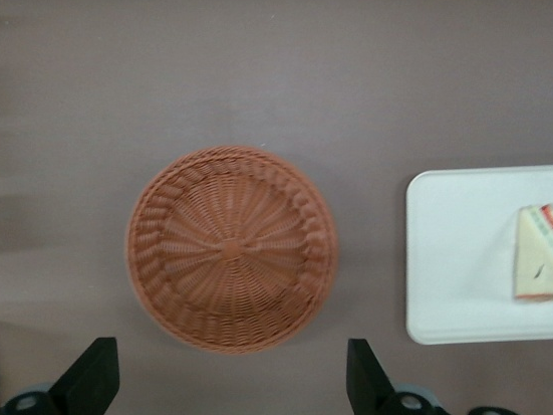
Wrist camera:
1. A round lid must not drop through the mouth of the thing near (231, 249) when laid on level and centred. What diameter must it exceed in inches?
10.7 inches
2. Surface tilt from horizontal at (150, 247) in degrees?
55 deg
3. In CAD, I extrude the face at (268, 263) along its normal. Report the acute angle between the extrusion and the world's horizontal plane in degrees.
89 deg
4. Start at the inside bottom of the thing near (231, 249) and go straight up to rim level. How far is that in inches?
1.9 inches
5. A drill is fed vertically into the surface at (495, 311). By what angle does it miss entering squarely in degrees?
0 deg
